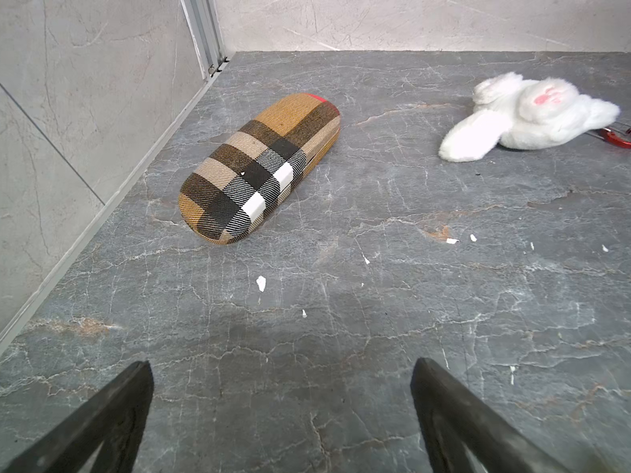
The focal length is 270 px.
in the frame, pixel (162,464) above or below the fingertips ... Below
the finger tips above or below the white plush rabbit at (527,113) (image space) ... Below
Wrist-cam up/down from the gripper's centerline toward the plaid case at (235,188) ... Up
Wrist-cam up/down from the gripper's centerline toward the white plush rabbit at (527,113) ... Up
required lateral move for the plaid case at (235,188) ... Left
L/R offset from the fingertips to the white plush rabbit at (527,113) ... Right: 0.18 metres
